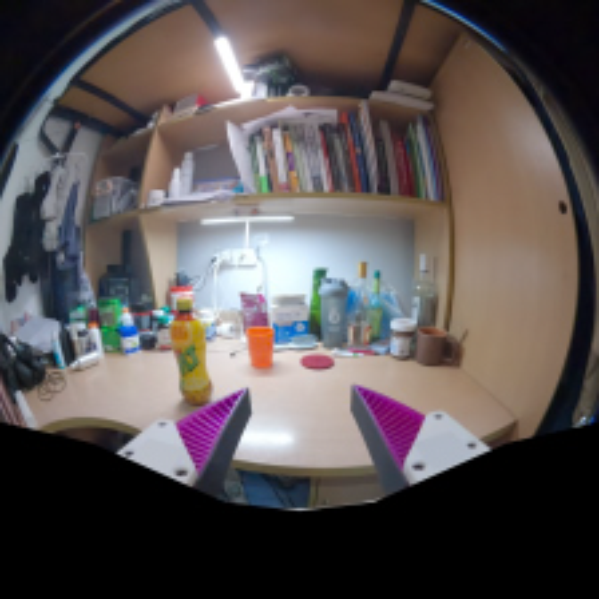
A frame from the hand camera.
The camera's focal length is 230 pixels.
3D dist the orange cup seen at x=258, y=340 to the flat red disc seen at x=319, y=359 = 0.187 m
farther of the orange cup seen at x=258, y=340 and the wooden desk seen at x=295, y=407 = the orange cup
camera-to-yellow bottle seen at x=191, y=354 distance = 0.376 m
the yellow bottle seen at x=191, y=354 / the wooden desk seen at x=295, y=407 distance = 0.220 m
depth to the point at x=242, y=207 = 0.666 m
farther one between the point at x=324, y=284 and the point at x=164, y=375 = the point at x=324, y=284
